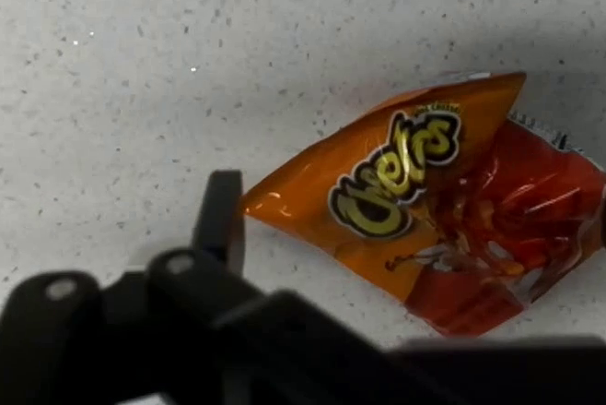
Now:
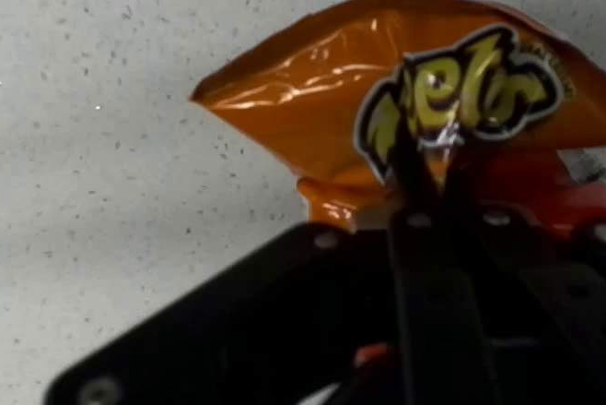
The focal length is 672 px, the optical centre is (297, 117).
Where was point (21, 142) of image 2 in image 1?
[105, 100]
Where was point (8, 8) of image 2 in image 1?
out of view
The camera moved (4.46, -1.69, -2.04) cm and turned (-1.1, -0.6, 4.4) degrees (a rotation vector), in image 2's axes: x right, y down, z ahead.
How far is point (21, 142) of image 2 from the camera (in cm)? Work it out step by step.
Match in image 1: (105, 100)
Lens distortion: small
With the camera's turn undone = (105, 100) rotated by (1.1, 0.6, -4.4) degrees = (111, 102)
Parallax in x = 111 - 21 = 90 px
Pixels from centre = 111 - 297 = -186 px
Depth = (focal length * move right - pixels from centre * move ahead) / parallax = (672 * 4.46 - (-186) * (-2.04)) / 90 = (2997.12 - 379.44) / 90 = 2617.68 / 90 = 29.1 cm
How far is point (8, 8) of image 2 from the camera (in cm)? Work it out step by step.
Match in image 1: out of view, so can't triangulate
Depth by eye: about 27.2 cm
